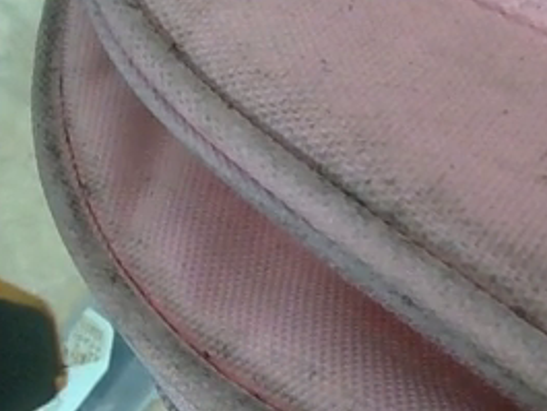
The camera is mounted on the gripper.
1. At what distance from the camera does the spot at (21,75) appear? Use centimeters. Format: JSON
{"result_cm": 33.6}
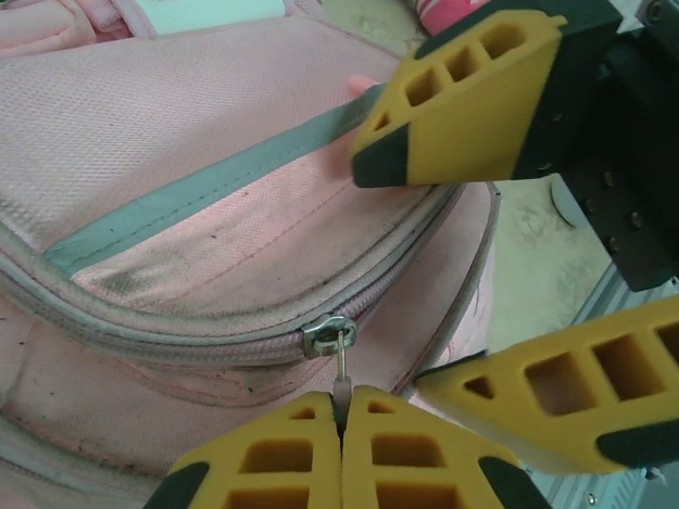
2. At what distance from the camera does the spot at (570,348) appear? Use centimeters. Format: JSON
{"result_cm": 8.3}
